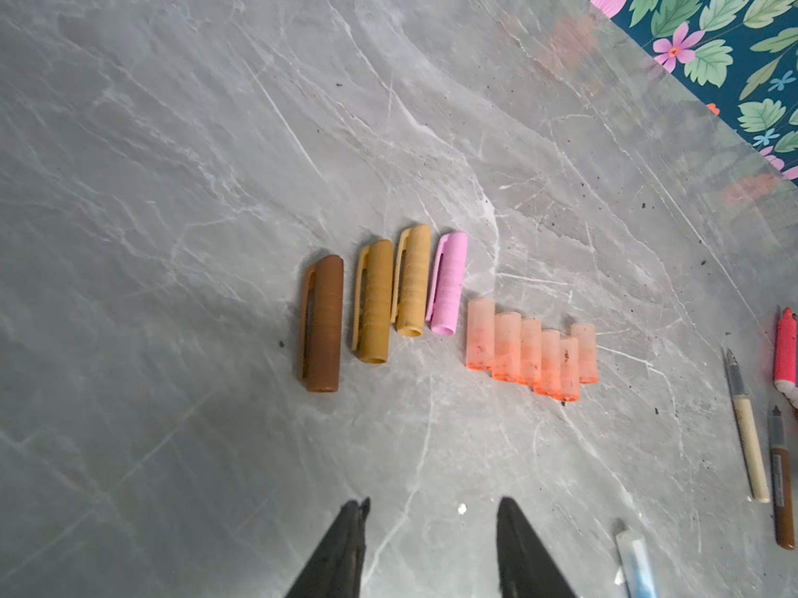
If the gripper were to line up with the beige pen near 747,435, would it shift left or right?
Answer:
Right
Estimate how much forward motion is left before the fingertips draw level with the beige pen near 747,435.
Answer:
About 0.168 m
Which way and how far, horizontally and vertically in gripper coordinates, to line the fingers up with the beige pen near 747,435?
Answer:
0.272 m right and 0.137 m down
